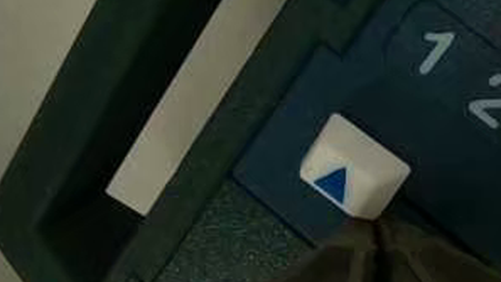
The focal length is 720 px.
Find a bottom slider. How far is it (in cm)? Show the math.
Position in the image: (353, 166)
Opposite edges: (314, 142), (393, 200)
Size in the image = √((393 - 314)² + (200 - 142)²) = 98 px
True size ≈ 1.9 cm
Distance = focal length × true size / size in the image = 720 × 1.9 / 98 = 14.0 cm
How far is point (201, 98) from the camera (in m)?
0.255
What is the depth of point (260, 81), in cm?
15.1
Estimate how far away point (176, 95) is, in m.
0.258
